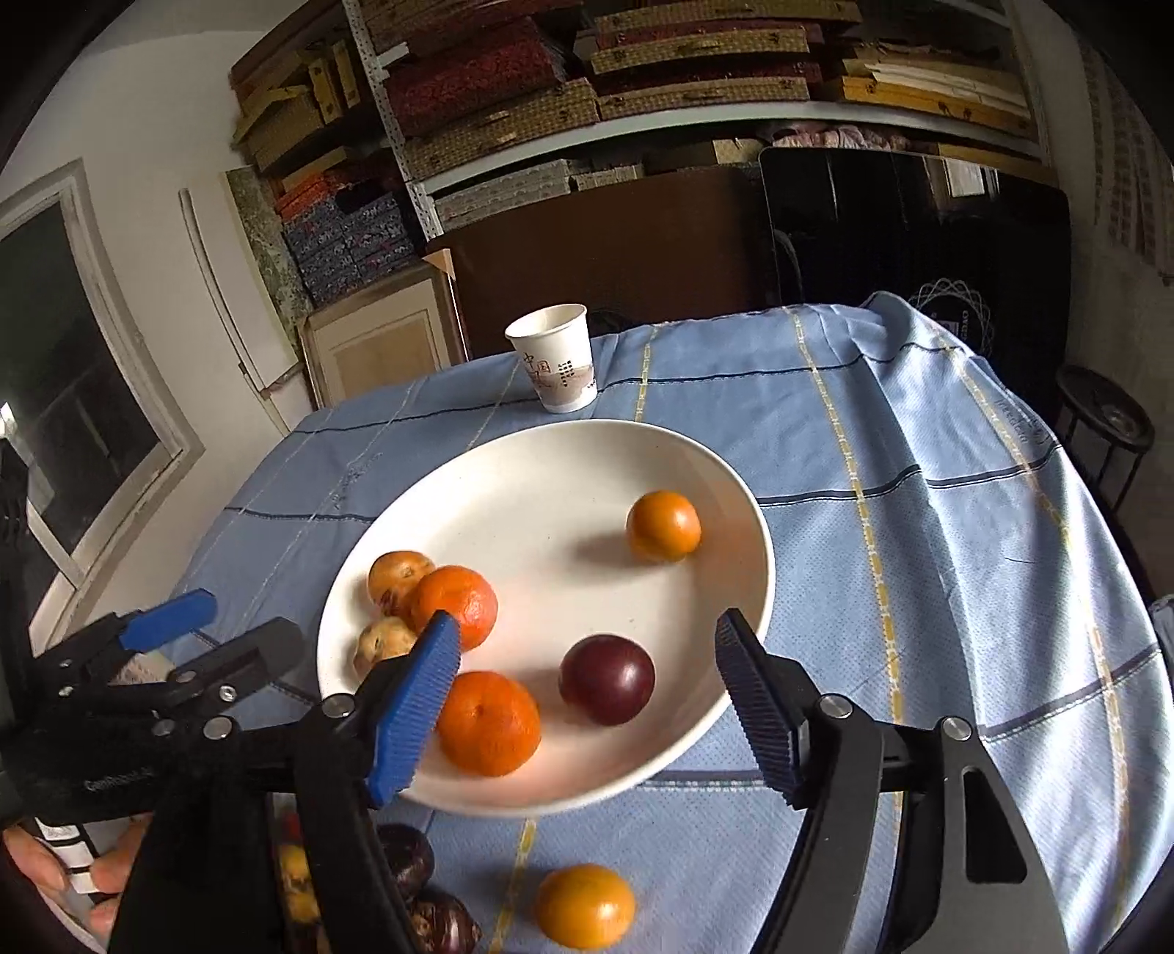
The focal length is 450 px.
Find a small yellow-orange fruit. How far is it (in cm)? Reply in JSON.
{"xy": [662, 525], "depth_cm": 22.3}
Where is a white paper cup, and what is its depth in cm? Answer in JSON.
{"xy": [557, 357], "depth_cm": 36.5}
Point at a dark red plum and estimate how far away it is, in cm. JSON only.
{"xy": [607, 680], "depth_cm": 16.6}
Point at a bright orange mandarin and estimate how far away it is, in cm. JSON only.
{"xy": [487, 722], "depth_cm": 15.6}
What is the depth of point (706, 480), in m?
0.25
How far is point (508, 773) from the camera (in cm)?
15.8
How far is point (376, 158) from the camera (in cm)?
120.8
